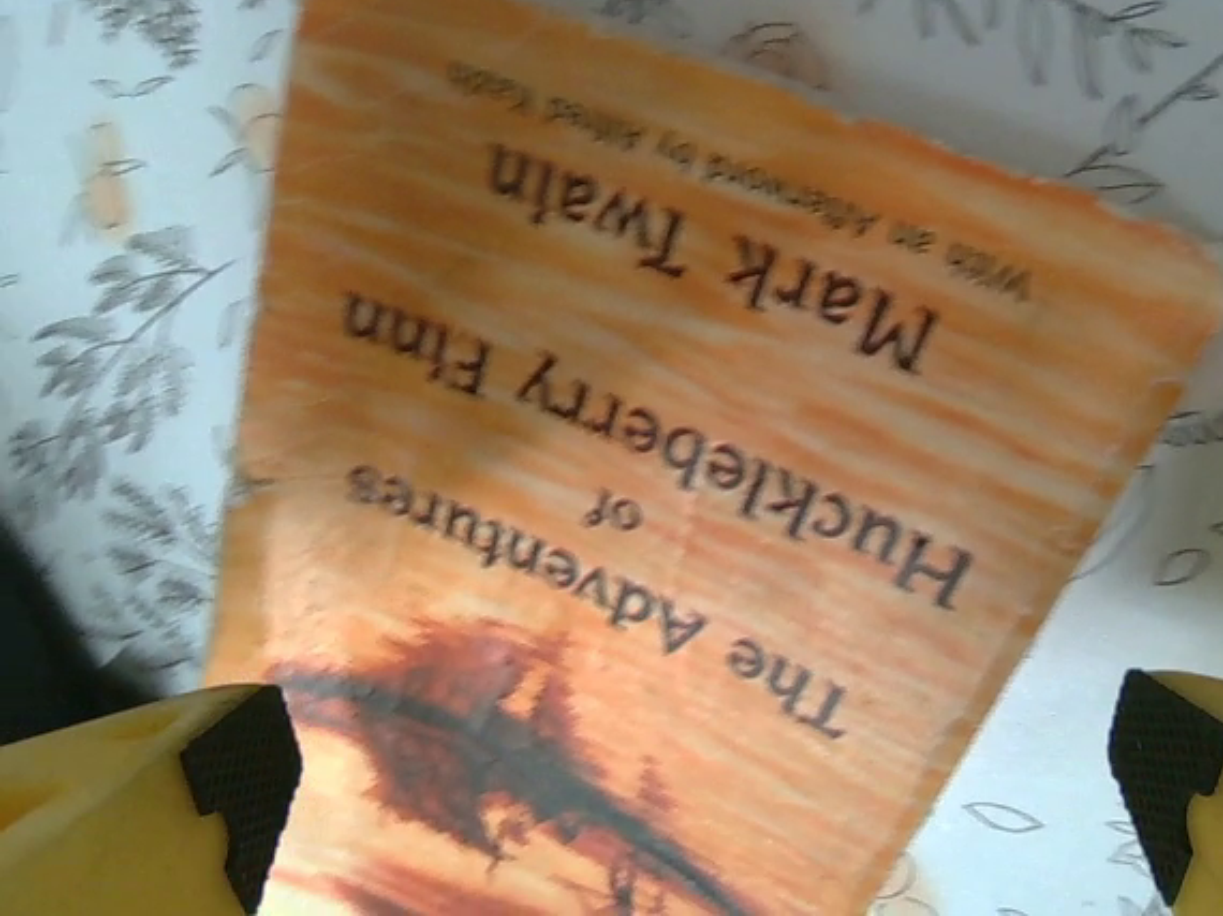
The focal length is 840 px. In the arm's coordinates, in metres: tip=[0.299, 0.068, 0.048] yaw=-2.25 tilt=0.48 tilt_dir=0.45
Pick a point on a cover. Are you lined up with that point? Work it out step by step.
Cover: at (709, 445)
Going straight down, the gripper lands at: (752, 653)
Gap right in the image ≈ -0.005 m
Gap up in the image ≈ 0.028 m
Image right, in the arm's axes = (cos(yaw), sin(yaw)) = (cos(-2.25), sin(-2.25)) = (-0.628, -0.778)
Image up, in the arm's axes = (-sin(yaw), cos(yaw)) = (0.778, -0.628)
Move = gap right · image right + gap up · image up = -0.005 · (-0.628, -0.778) + 0.028 · (0.778, -0.628) = (0.025, -0.014) m
Target = tip + move = (0.299, 0.068) + (0.025, -0.014) = (0.324, 0.054) m
Length of the move = √(0.025² + (-0.014)²) = 0.029 m
Lined up (within 0.02 m)? 0.029 ≥ 0.02, so no
